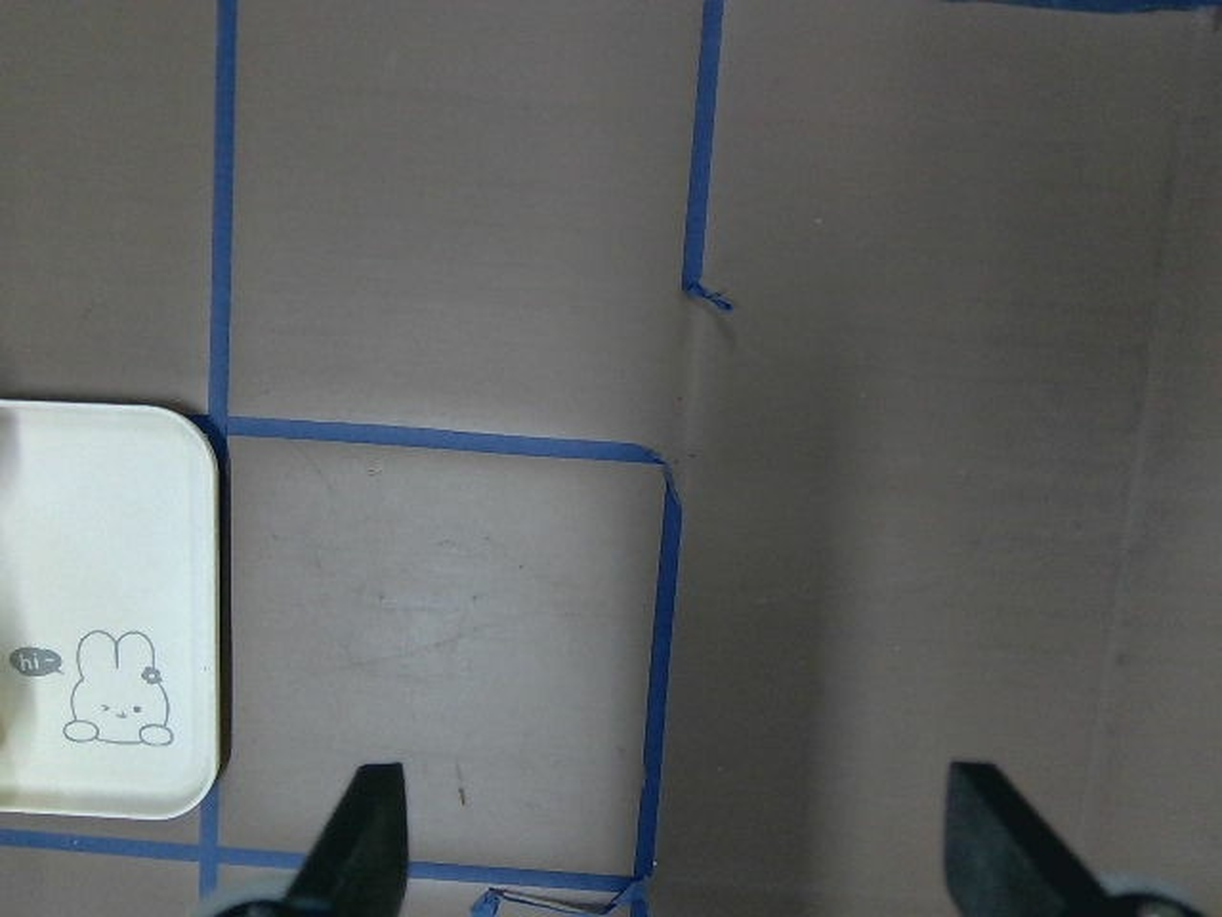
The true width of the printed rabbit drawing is 2.0 inches.
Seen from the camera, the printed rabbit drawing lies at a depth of 18.9 inches.
